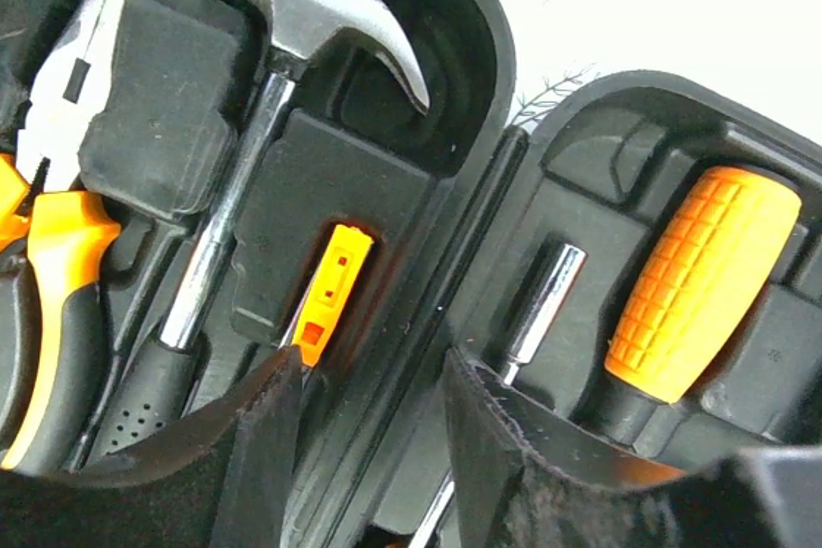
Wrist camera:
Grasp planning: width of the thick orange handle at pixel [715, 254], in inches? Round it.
roughly 1 inch
